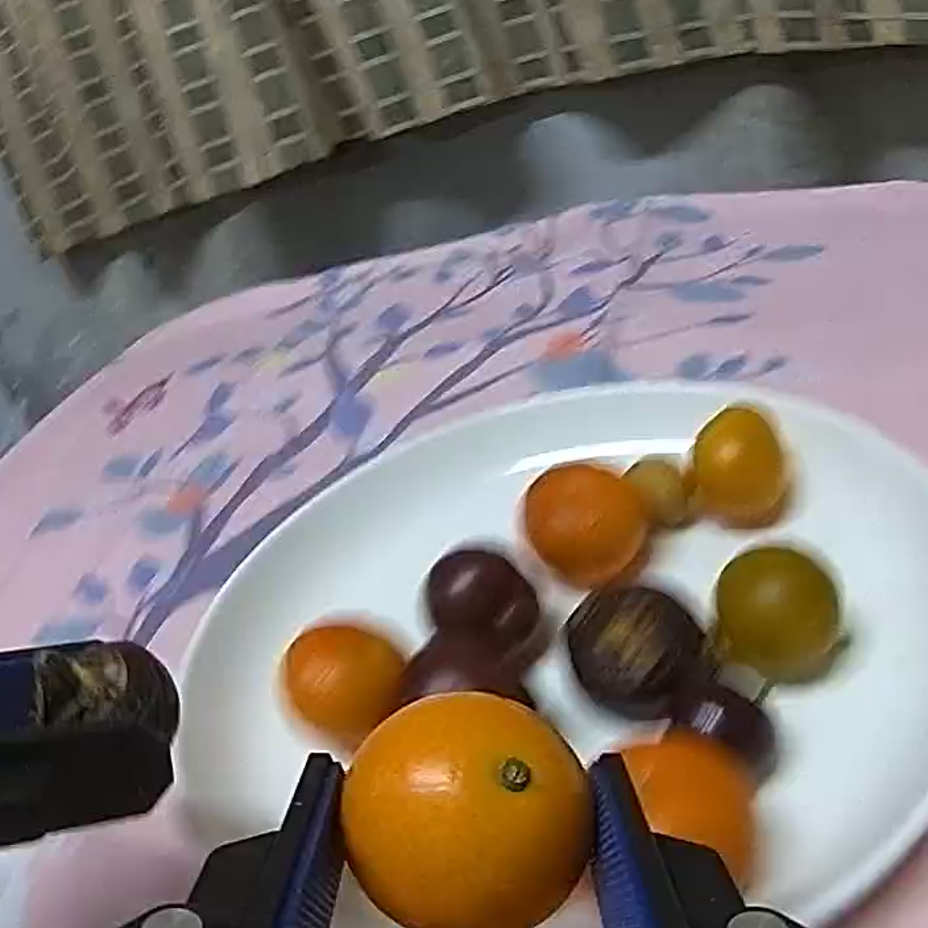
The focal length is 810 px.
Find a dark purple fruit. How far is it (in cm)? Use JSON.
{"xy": [451, 665], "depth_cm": 21.6}
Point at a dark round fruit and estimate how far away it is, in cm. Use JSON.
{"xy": [634, 647], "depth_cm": 22.0}
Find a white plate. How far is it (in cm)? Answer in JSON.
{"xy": [875, 742], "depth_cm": 19.4}
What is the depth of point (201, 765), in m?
0.234
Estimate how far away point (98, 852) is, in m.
0.253
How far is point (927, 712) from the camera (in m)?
0.183
